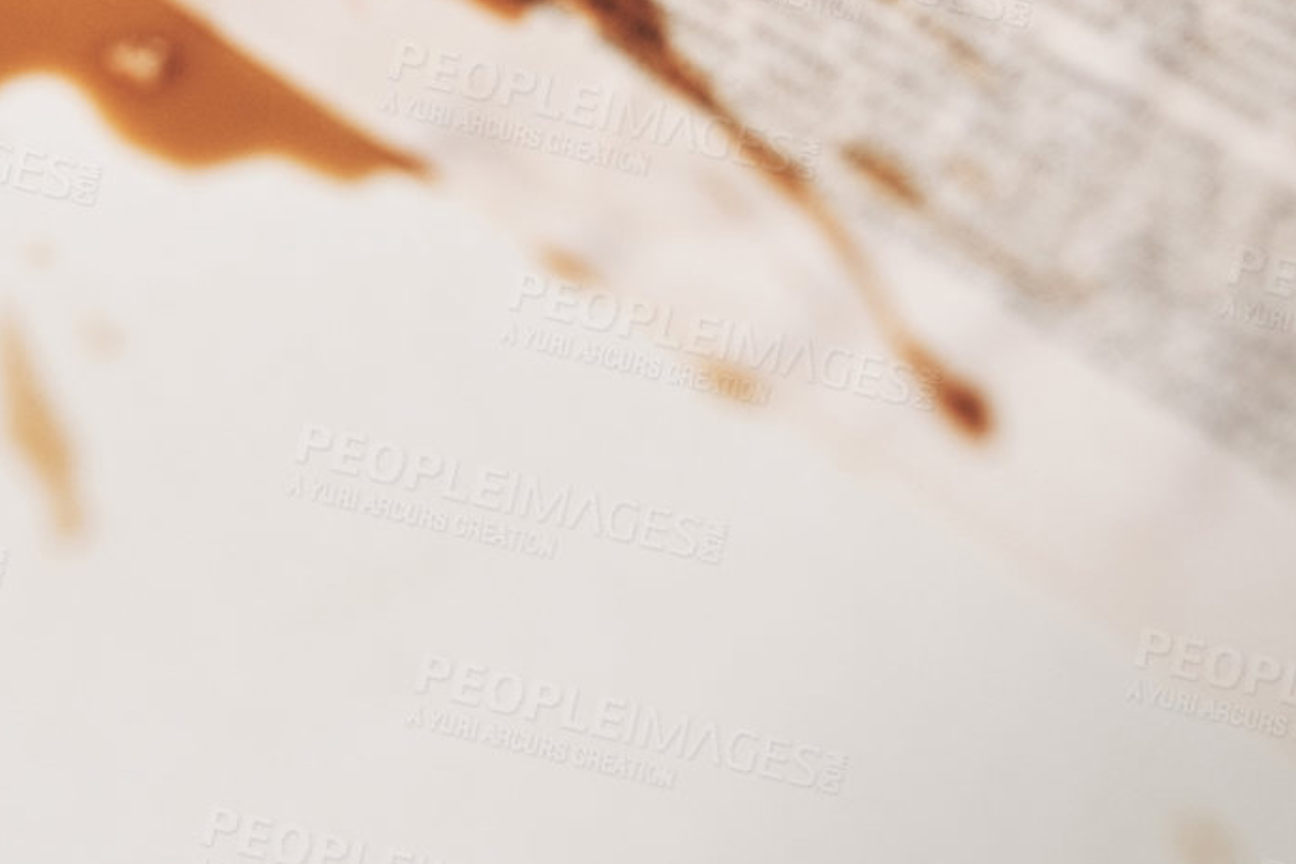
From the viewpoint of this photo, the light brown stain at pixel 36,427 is 484 mm away.
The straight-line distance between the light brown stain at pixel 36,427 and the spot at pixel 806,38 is 122 mm.
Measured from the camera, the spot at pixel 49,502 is 479 mm away.
